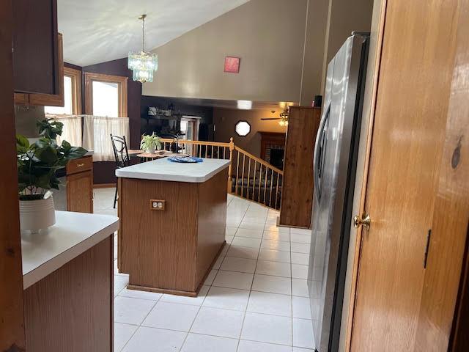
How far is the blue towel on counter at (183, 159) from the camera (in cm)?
316.0
